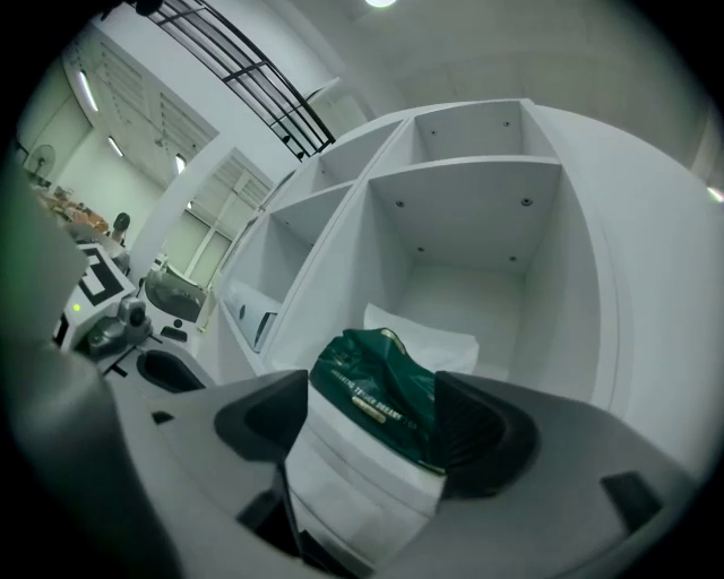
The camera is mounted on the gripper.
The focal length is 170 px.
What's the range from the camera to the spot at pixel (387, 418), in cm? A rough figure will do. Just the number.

11

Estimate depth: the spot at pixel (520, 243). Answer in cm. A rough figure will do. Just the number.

21

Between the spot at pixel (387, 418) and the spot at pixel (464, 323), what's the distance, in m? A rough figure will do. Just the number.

0.27

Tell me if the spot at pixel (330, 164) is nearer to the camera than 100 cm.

yes

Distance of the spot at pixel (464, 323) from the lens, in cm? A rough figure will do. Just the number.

30

